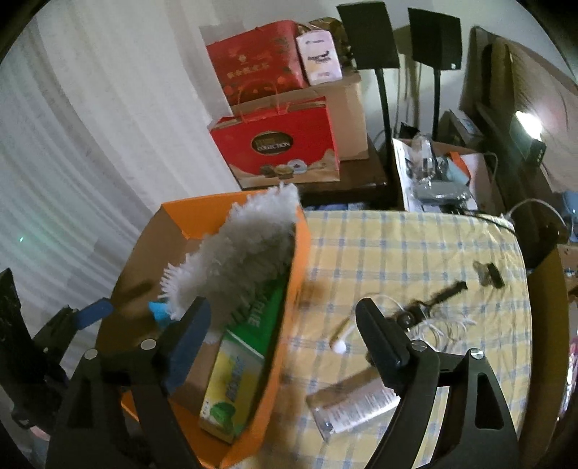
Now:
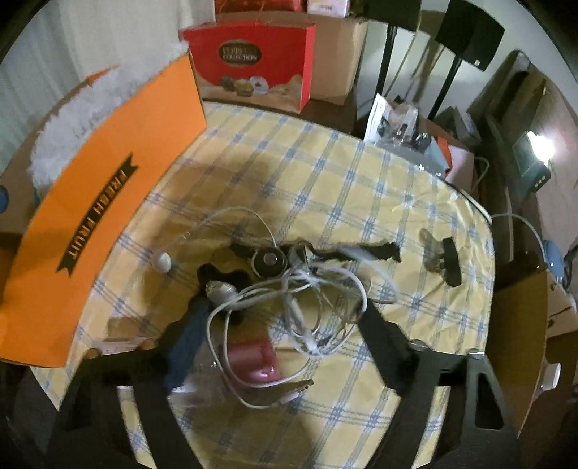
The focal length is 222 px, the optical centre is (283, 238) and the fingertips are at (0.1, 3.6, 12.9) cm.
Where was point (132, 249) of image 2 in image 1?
[305, 345]
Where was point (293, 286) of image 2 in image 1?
[422, 329]
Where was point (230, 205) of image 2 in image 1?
[365, 295]
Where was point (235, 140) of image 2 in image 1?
[341, 244]
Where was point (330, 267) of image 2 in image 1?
[436, 310]
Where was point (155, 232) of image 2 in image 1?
[321, 329]
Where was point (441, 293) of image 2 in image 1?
[494, 296]
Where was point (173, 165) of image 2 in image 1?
[306, 276]
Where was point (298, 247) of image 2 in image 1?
[417, 306]
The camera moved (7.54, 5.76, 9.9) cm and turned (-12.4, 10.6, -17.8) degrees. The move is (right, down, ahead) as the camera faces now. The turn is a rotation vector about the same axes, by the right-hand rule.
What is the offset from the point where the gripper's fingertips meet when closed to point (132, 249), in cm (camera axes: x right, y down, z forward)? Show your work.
In image 1: (305, 345)
Lens distortion: too large to triangulate
Depth by eye ≈ 15.0 cm
Right of the camera ≈ -12.4 cm
Down from the camera ≈ 0.9 cm
From the fingertips = (right, down, depth) - fingertips = (-12.4, 0.9, 15.0) - (0.1, 3.6, 12.9) = (-12.5, -2.7, 2.1) cm
If I closed now, would that point be between the fingertips? no
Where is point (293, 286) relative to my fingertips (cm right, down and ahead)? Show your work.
In image 1: (422, 329)
Lens distortion: too large to triangulate
Depth by eye ≈ 13.6 cm
Right of the camera = (x - centre x) * depth / focal length = (293 - 283) * 13.6 / 222 = 0.6 cm
Down from the camera = (y - centre y) * depth / focal length = (286 - 238) * 13.6 / 222 = 2.9 cm
From the fingertips = (right, down, depth) - fingertips = (0.6, 2.9, 13.6) - (0.1, 3.6, 12.9) = (0.5, -0.7, 0.7) cm
If I closed now, would that point be between the fingertips? maybe
